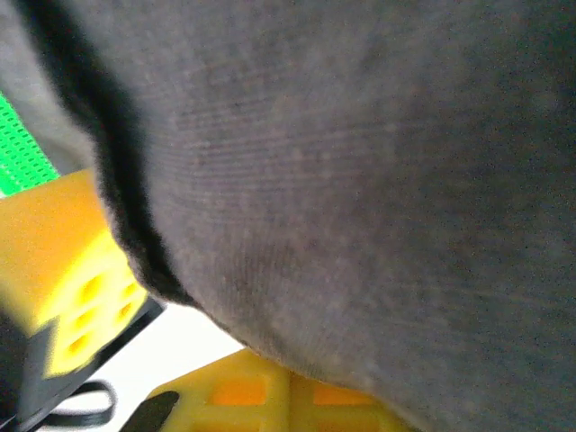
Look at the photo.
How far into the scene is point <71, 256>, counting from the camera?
8.5 cm
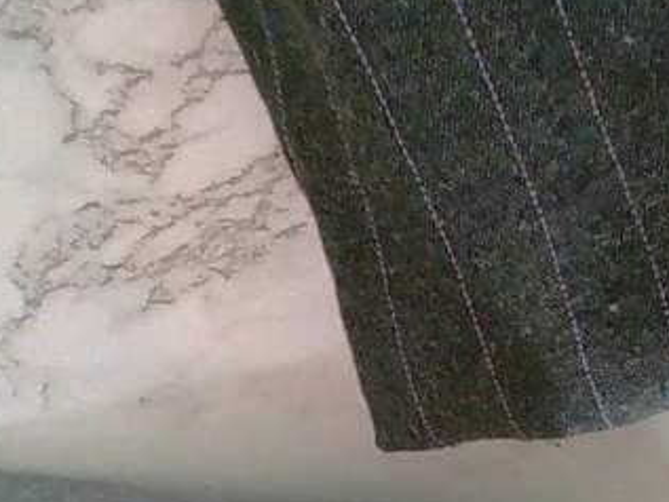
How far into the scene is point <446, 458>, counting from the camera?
15.2 cm
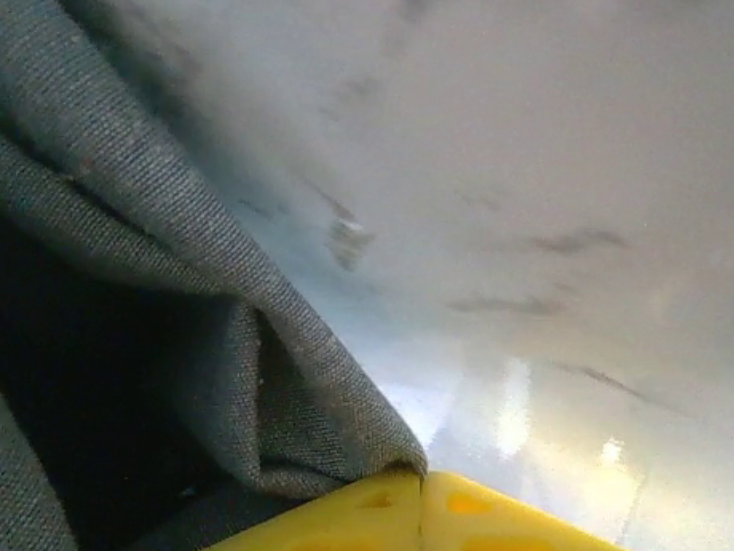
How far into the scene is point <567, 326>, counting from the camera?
6.0 cm
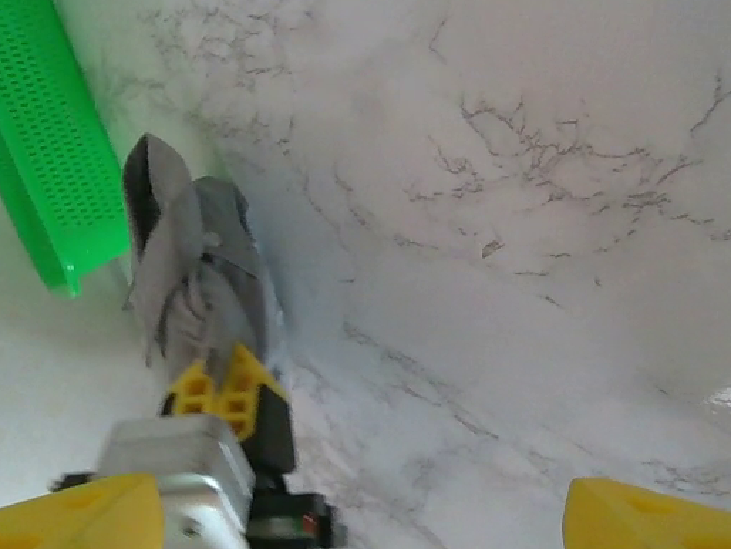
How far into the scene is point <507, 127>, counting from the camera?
21.4 cm
